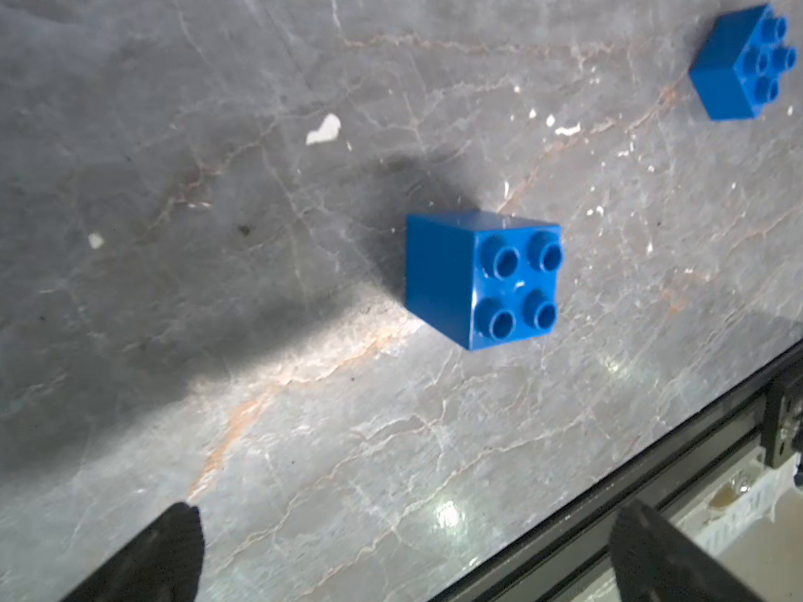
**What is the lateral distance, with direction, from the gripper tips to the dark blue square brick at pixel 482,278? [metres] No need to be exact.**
0.02 metres right

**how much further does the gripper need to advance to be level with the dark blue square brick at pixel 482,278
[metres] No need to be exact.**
0.04 metres

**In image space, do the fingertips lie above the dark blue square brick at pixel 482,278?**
no

